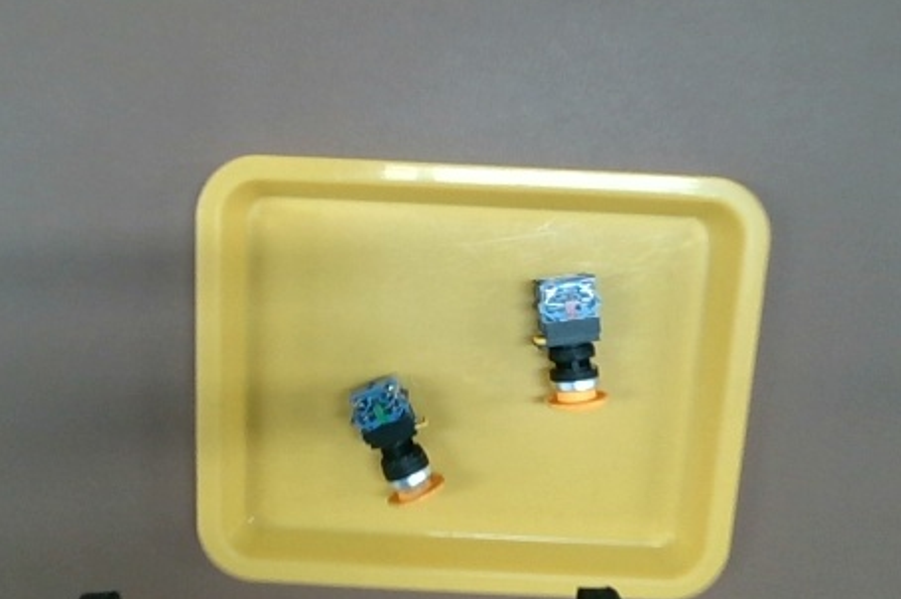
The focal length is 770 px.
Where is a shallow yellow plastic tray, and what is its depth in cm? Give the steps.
Pixel: (229, 439)
Edge pixels: (195, 366), (748, 393)
Span in pixels = √((748 - 195)² + (393 - 366)²) = 554 px
True span ≈ 33.5 cm
Depth = focal length · true span / span in pixels = 770 · 33.5 / 554 = 46.6 cm
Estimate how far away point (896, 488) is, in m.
0.491
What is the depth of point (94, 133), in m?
0.465
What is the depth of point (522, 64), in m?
0.451
